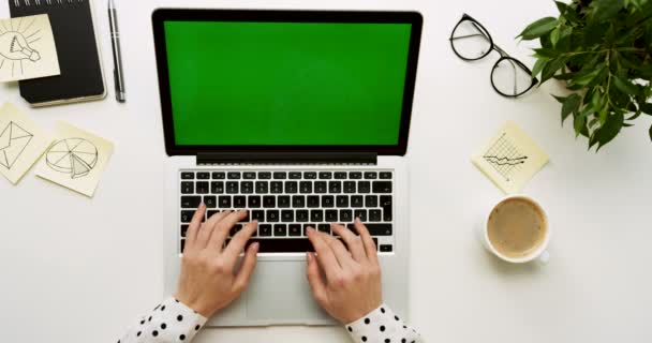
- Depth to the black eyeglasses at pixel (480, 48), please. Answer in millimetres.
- 765 millimetres
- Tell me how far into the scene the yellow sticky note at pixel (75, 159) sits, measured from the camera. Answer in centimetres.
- 73.1 centimetres
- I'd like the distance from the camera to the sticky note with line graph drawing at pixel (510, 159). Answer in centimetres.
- 75.9 centimetres
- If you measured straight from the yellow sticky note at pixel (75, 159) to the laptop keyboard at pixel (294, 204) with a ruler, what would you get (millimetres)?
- 287 millimetres
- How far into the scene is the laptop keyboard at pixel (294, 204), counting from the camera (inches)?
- 28.3 inches
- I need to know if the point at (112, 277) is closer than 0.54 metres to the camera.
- no
